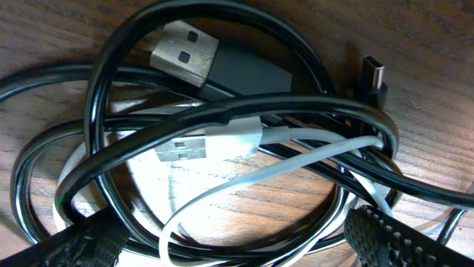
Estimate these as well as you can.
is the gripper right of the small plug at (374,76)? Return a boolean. False
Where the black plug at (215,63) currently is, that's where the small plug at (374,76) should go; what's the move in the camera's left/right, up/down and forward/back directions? 48 mm left, then 2 mm up, then 6 mm back.
